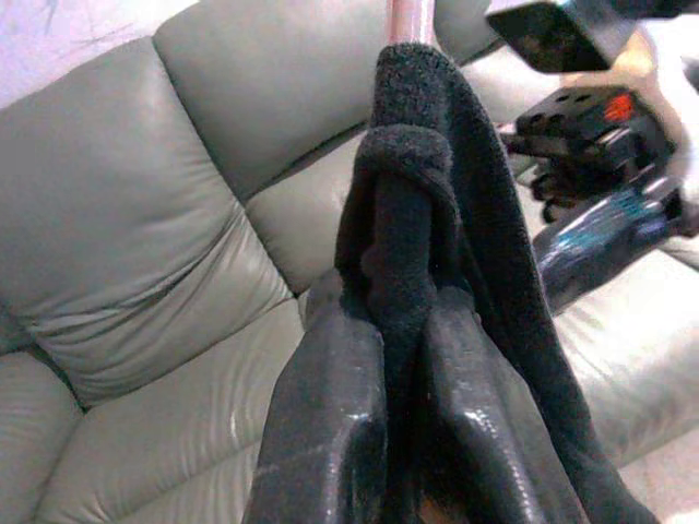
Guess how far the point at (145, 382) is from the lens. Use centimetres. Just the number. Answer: 87.5
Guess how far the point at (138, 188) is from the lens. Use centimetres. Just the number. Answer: 81.7
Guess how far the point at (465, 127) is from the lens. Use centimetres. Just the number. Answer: 8.4
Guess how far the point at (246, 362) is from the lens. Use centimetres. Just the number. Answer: 81.4
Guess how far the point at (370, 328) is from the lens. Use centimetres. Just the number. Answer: 7.0
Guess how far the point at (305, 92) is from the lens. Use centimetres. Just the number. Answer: 86.7
